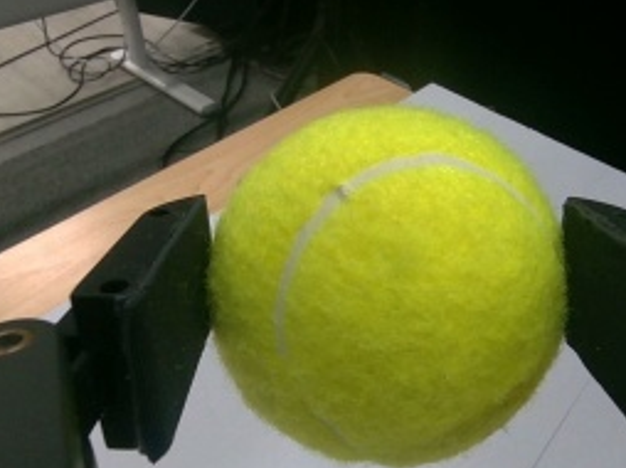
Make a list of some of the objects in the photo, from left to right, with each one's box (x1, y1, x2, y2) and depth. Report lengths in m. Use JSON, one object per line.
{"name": "black cable", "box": [54, 34, 126, 81], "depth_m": 1.928}
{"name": "black cable", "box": [148, 44, 229, 74], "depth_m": 1.996}
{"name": "black cable", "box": [160, 57, 249, 167], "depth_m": 1.950}

